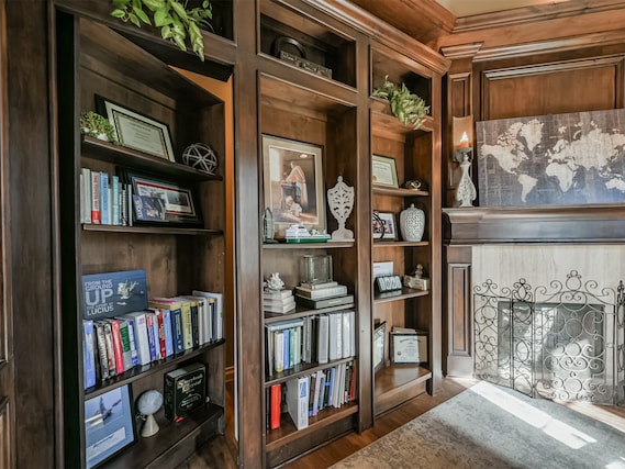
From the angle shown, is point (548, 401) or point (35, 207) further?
point (548, 401)

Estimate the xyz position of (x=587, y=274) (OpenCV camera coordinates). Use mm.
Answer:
(2158, 311, 2489)

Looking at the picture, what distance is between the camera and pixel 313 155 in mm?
2188

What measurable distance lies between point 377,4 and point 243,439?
9.30 feet

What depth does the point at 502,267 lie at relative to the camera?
2654 mm

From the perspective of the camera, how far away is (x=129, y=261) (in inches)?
66.3

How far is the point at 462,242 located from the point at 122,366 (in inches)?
97.6

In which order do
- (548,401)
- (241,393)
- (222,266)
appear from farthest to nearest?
(548,401), (222,266), (241,393)

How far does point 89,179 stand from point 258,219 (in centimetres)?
73

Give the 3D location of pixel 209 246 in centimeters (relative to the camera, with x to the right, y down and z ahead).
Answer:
(-61, 7, 193)

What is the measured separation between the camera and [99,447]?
146cm

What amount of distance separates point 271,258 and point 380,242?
0.81 m

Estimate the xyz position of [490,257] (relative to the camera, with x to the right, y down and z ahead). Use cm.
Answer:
(150, 19, 268)

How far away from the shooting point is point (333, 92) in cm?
192

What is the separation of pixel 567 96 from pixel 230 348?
345 centimetres

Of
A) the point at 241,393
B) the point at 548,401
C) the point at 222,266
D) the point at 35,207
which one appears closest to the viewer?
the point at 35,207

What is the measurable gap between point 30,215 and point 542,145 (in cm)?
315

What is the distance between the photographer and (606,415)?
2.17m

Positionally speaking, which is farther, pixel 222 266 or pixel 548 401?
pixel 548 401

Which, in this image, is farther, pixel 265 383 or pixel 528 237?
pixel 528 237

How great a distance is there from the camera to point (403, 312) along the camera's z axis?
2776 millimetres

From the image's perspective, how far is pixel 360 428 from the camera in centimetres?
206

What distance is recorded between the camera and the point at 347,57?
81.6 inches
